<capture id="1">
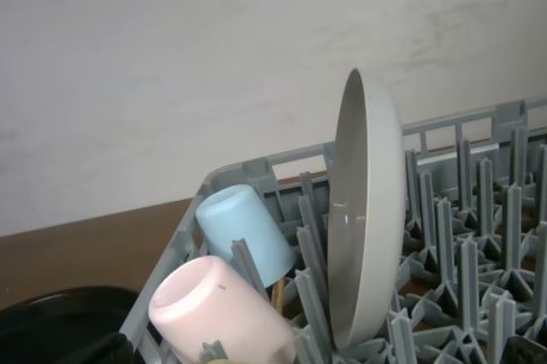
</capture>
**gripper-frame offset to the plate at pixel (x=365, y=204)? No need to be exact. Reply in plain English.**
That's 22 mm to the right, 4 mm up and 86 mm forward.

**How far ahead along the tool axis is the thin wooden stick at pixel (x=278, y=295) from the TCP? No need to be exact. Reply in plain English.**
It's 205 mm.

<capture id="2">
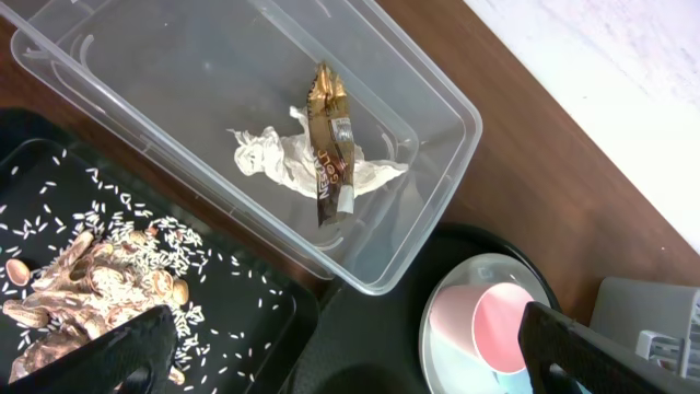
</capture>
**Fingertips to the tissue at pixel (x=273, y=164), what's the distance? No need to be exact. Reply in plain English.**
229 mm in a straight line.

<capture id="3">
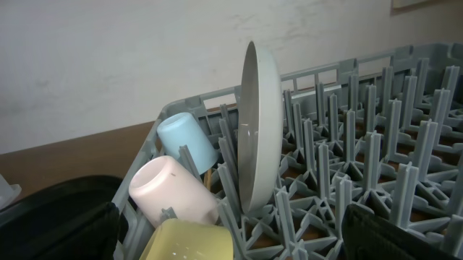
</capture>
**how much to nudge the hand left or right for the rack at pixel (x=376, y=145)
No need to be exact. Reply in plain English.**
My estimate is 154 mm to the right.

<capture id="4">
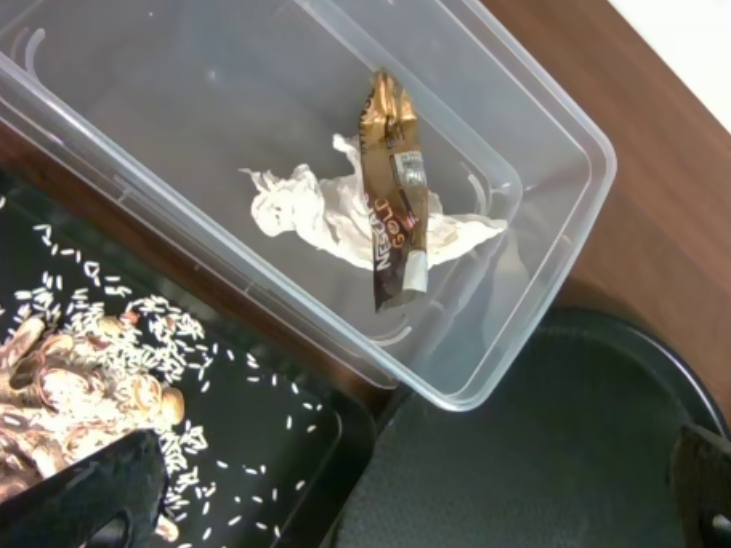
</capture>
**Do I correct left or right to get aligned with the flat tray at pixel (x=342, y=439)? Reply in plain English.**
My answer: left.

